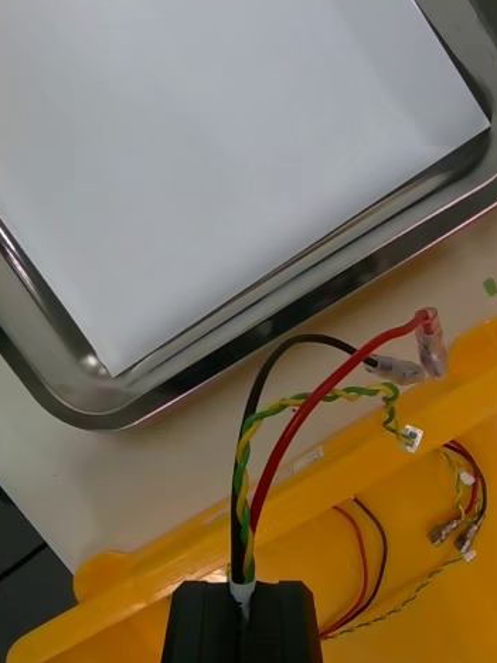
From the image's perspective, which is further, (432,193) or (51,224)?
(51,224)

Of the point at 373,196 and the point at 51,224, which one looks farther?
the point at 51,224

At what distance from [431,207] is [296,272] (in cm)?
6.3

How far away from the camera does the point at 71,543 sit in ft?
1.084

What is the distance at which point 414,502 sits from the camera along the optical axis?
0.941 feet

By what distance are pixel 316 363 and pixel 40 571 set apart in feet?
3.528

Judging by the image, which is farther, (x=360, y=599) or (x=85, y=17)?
(x=360, y=599)

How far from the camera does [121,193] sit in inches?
10.39

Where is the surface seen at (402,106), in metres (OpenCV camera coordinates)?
(0.066, -0.096, 0.237)

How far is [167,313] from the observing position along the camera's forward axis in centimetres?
27.7

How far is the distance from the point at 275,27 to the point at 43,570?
116.5cm

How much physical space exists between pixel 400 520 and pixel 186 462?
0.117 meters

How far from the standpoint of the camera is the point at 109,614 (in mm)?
252

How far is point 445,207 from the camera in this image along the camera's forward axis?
0.219m

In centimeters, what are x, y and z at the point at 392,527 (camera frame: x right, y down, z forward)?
(7.5, 10.2, 29.2)

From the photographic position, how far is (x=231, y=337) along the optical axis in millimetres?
247

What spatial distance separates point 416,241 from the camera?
0.224 meters

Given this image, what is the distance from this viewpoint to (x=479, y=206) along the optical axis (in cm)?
21.7

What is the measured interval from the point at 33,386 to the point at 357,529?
0.592 feet

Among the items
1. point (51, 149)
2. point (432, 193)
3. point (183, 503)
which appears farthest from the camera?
point (183, 503)

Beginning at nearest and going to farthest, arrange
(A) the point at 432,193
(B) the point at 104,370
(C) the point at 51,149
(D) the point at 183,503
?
(A) the point at 432,193
(C) the point at 51,149
(B) the point at 104,370
(D) the point at 183,503

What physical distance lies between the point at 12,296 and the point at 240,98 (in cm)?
14.2

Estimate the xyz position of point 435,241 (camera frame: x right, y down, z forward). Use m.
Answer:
(0.075, -0.036, 0.223)
